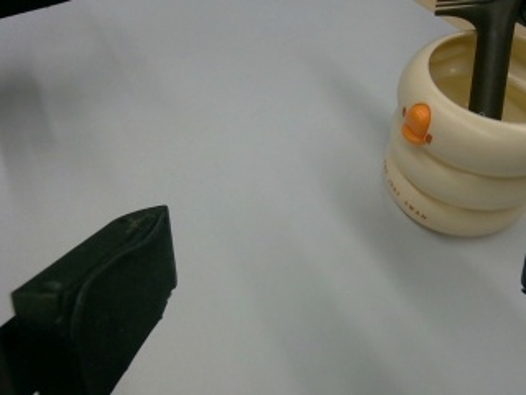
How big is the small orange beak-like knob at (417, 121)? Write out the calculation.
Actual size ~ 2.0 cm
Endpoints: (417, 104), (417, 144)
Apparent size = 144 - 104 = 40 px
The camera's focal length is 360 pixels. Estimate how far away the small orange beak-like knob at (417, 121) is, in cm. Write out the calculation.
Distance = focal length * actual size / apparent size = 360 * 2.0 / 40 = 18.0 cm
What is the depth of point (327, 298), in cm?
22.4
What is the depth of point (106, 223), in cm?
26.0
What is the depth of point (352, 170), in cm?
28.1
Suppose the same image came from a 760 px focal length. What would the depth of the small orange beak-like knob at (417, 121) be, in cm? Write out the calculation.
Distance = focal length * actual size / apparent size = 760 * 2.0 / 40 = 38.0 cm
